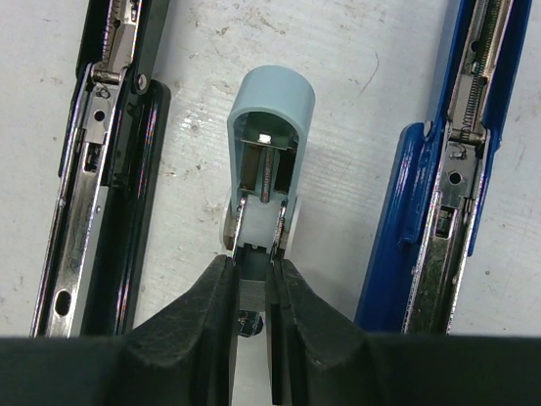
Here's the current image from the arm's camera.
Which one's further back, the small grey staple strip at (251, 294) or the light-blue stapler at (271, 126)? The small grey staple strip
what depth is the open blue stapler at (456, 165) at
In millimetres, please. 149mm
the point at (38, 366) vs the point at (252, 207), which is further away The point at (252, 207)
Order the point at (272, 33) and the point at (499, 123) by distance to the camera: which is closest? The point at (499, 123)
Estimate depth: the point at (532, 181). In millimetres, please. 171mm
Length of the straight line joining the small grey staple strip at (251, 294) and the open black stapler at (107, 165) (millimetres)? 72mm
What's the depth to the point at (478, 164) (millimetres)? 148mm
